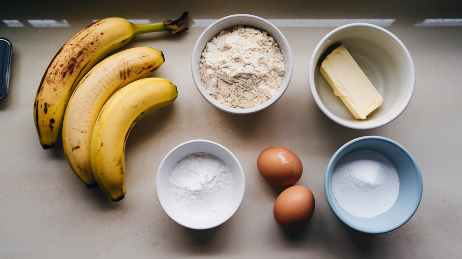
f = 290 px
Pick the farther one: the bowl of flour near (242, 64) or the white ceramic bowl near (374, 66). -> white ceramic bowl
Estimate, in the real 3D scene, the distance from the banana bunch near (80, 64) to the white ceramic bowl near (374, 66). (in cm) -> 37.8
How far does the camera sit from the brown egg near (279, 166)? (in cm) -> 34.5
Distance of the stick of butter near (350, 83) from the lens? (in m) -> 0.361
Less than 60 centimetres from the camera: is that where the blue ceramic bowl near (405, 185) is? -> yes
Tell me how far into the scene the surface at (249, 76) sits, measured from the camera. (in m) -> 0.333
